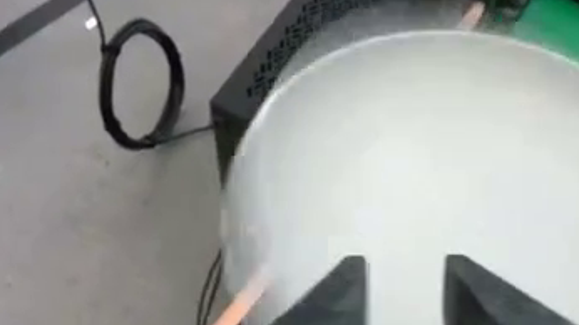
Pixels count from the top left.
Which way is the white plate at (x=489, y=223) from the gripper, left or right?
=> Right.
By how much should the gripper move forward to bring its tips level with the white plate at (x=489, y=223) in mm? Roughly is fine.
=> 128mm.
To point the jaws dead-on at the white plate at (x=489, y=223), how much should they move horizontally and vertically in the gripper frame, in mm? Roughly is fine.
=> Right: 48mm, down: 40mm.
